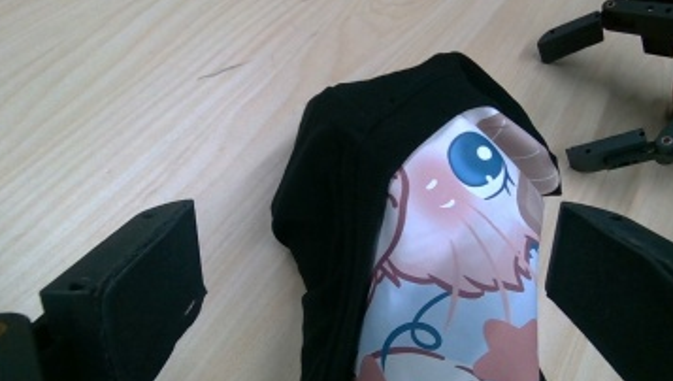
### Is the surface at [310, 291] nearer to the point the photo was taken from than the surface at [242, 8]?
yes

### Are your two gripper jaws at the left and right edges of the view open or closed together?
open, spread apart

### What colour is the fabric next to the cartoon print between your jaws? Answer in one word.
black

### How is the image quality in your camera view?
The image is low-resolution and a little soft, but the main item is still clear.

